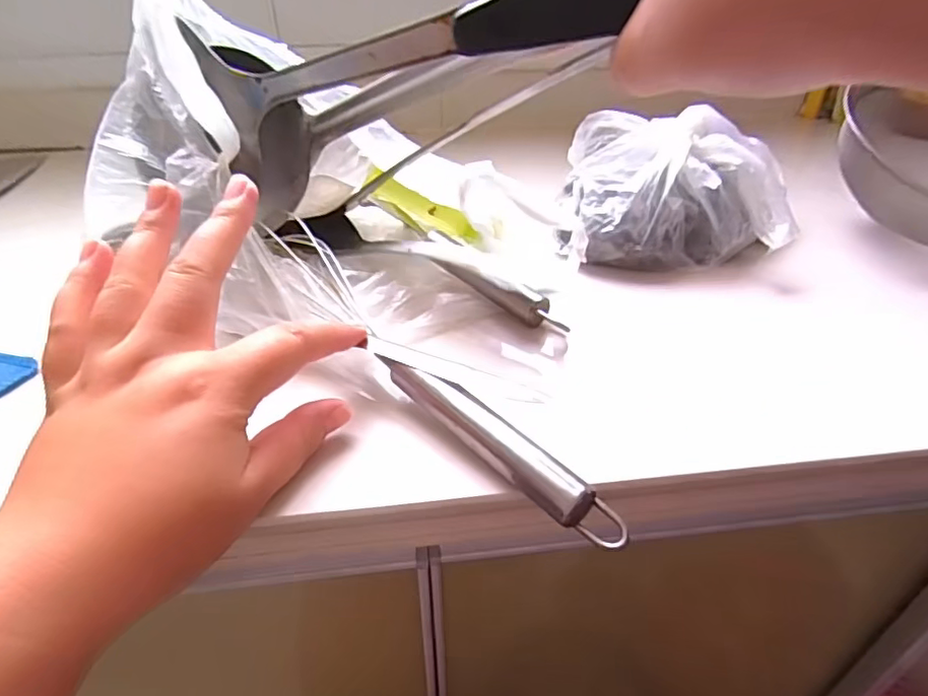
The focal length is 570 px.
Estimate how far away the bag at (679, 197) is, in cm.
38.3
